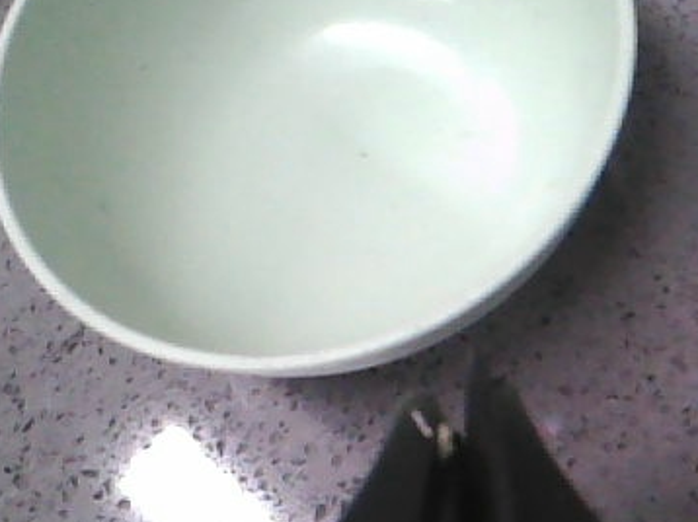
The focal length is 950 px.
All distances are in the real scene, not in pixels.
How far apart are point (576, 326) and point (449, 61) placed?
0.07 m

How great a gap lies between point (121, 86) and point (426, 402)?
142mm

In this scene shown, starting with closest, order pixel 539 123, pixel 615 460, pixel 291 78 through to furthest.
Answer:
pixel 615 460, pixel 539 123, pixel 291 78

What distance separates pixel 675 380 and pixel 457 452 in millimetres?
119

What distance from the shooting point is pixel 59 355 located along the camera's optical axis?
0.799 feet

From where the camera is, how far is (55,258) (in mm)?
189

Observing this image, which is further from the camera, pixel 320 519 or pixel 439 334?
pixel 320 519

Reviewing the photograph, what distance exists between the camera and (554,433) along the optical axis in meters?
0.20

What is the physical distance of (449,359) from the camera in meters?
0.22

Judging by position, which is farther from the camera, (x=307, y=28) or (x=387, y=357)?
(x=307, y=28)

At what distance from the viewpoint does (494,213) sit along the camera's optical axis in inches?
8.70

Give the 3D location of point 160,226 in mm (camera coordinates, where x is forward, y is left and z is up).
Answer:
(228, 43, 8)

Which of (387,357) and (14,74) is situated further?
(14,74)

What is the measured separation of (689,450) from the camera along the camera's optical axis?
195mm

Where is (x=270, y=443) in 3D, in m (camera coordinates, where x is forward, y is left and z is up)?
(0.221, 0.017, -0.041)

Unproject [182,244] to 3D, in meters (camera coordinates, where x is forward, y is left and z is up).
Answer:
(0.228, 0.038, 0.004)

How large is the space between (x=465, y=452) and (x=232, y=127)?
16.0 centimetres

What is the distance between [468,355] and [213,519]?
6.6 centimetres

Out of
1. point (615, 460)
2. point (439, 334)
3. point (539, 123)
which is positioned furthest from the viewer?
point (539, 123)

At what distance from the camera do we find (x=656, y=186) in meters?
0.22

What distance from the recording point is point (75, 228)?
205mm

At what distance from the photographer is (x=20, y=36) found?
0.21m

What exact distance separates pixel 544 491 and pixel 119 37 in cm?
17.0
